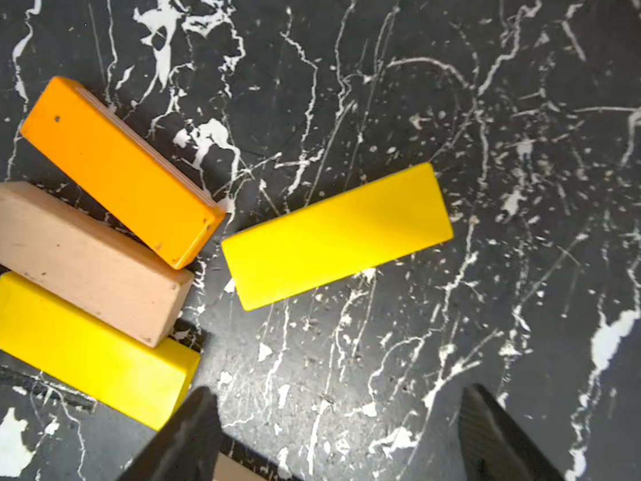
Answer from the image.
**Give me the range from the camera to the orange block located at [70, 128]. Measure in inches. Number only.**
6.3

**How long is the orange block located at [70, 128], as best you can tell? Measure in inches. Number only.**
3.5

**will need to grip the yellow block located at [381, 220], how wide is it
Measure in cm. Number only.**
2.9

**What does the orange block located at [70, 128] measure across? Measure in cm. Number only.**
3.1

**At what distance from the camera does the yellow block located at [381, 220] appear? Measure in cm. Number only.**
15.1

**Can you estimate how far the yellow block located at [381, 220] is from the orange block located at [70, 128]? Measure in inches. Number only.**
5.2

